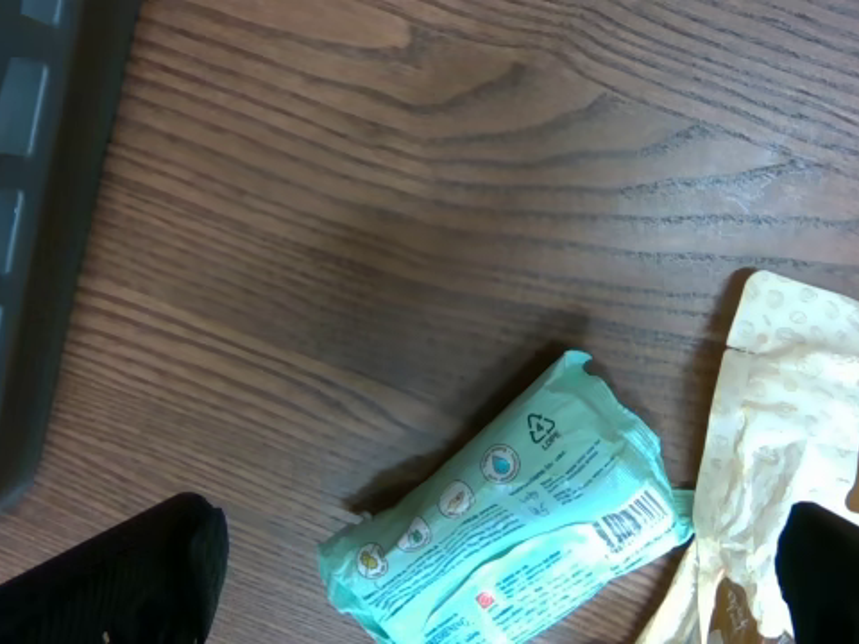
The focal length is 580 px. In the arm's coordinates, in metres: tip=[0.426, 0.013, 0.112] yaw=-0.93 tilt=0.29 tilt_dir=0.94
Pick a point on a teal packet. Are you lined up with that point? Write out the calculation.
Teal packet: at (510, 519)
Where the gripper would land: (520, 358)
Gap right in the image ≈ -0.001 m
Gap up in the image ≈ -0.049 m
Image right, in the arm's axes = (cos(yaw), sin(yaw)) = (cos(-0.93), sin(-0.93)) = (0.598, -0.802)
Image up, in the arm's axes = (-sin(yaw), cos(yaw)) = (0.802, 0.598)
Move = gap right × image right + gap up × image up = -0.001 × (0.598, -0.802) + (-0.049) × (0.802, 0.598) = (-0.040, -0.029) m
Target = tip + move = (0.426, 0.013) + (-0.040, -0.029) = (0.386, -0.016) m
Length of the move = √((-0.040)² + (-0.029)²) = 0.049 m
Lined up (within 0.02 m)? 0.049 ≥ 0.02, so no
